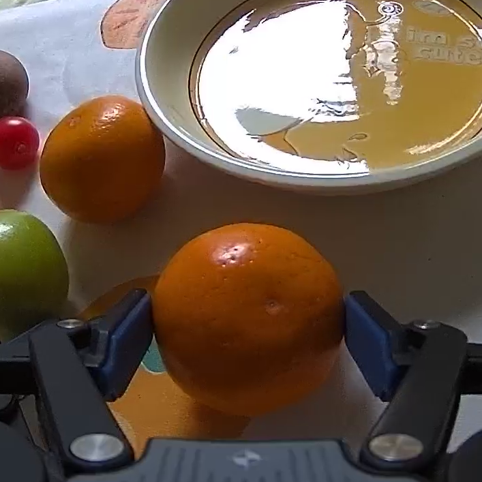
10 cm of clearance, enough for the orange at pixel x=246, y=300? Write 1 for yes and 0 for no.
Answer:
1
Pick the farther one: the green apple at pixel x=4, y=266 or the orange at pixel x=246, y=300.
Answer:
the green apple
